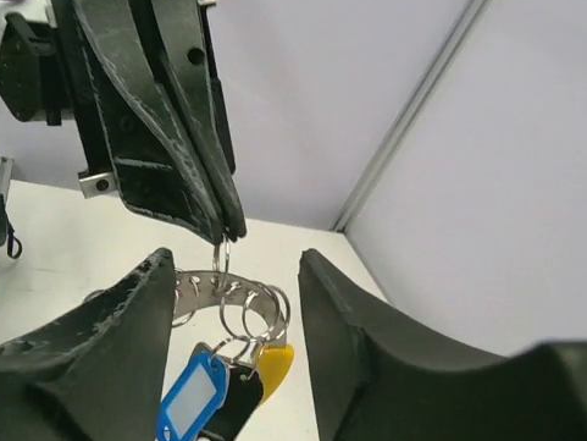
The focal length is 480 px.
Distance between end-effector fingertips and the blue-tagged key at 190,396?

approximately 75 mm

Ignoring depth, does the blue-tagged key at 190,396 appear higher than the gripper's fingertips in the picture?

no

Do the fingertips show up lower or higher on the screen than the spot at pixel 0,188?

lower

